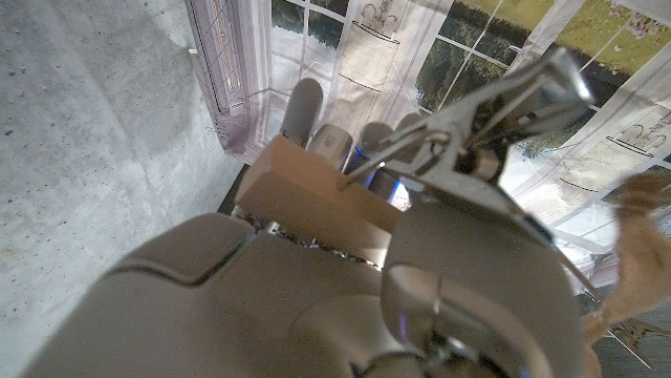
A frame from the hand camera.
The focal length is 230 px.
3D dist point (141, 65) to point (369, 70): 59 centimetres
range to point (358, 125): 63 centimetres
farthest of point (369, 70) and point (161, 207): point (161, 207)
point (358, 125)–point (108, 99) distance: 60 centimetres
point (108, 99) depth value: 55 centimetres
viewer distance to point (238, 48): 61 centimetres
dist point (88, 191) to point (238, 48): 50 centimetres
camera-to-point (88, 191) distance: 57 centimetres
